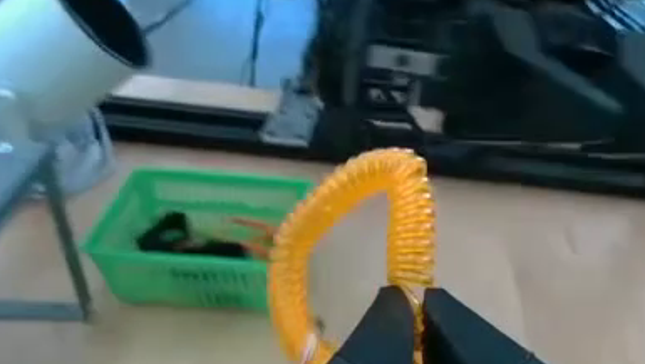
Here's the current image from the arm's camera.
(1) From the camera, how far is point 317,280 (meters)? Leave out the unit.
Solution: 0.437
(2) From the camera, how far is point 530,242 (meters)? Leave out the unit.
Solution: 0.491
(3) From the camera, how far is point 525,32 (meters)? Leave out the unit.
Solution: 0.223
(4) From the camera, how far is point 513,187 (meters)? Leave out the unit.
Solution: 0.572
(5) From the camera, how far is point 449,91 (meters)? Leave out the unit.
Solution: 0.240
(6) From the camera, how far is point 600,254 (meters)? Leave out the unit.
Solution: 0.480
